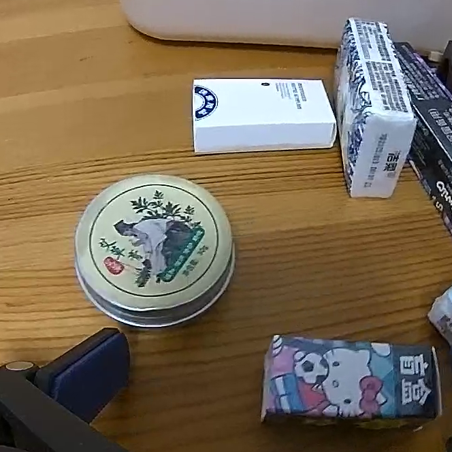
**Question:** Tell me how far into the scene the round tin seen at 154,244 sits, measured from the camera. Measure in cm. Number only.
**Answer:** 15.9

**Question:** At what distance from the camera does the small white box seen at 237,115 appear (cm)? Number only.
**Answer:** 20.7

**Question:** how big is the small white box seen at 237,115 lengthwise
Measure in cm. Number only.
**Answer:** 5.9

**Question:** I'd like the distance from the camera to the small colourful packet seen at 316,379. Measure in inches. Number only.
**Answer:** 5.4

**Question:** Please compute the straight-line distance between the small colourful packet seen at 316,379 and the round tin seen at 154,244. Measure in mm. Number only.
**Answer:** 67

